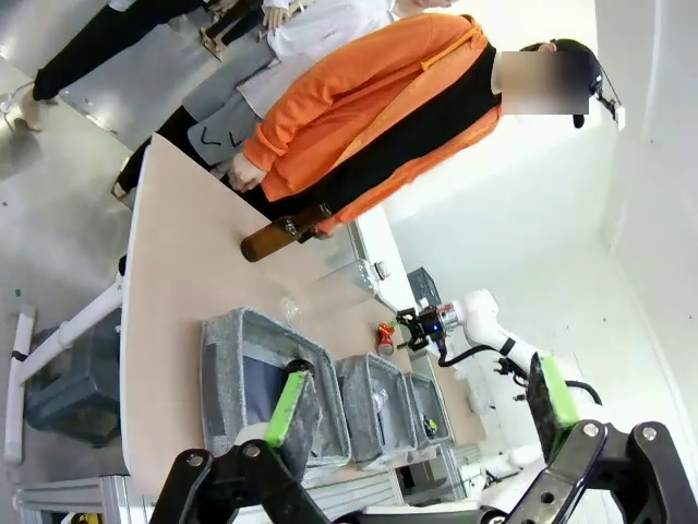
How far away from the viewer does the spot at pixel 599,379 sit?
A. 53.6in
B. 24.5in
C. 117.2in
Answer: C
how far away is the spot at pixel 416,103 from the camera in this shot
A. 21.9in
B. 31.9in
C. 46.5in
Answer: B
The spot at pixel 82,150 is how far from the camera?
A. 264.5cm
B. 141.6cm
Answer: B
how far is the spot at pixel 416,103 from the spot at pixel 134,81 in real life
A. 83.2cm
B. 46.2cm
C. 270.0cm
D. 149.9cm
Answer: D
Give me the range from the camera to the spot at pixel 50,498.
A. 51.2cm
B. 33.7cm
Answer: A
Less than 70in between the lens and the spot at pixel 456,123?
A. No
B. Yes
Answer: B
